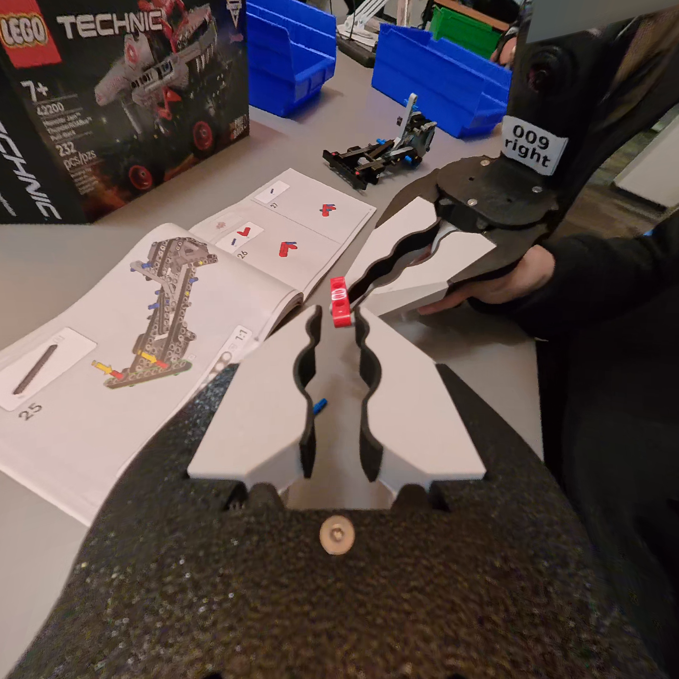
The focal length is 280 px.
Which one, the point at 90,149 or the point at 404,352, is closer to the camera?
the point at 404,352

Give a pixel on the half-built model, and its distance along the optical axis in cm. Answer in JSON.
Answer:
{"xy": [382, 152], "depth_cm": 40.4}

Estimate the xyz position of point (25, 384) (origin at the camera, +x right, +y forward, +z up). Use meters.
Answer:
(-0.186, 0.169, -0.027)

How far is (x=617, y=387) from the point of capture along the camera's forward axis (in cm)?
21.7

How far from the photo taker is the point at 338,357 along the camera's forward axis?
0.23 meters

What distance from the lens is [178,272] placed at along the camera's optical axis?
8.46 inches

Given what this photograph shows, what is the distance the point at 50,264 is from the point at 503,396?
377 millimetres

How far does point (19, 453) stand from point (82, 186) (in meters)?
0.20

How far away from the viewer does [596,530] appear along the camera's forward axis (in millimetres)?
184

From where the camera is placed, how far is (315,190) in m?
0.36

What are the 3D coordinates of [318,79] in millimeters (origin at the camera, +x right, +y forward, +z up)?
(-36, 485, 442)

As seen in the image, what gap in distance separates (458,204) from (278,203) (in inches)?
8.43

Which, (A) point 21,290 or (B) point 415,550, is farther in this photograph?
(A) point 21,290

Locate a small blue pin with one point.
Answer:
(319, 404)

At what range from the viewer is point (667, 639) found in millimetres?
154

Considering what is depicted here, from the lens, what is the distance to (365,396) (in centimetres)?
21.3

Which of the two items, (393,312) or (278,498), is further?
(393,312)

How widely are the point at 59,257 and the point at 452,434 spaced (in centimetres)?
30.3

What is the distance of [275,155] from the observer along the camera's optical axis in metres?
0.39
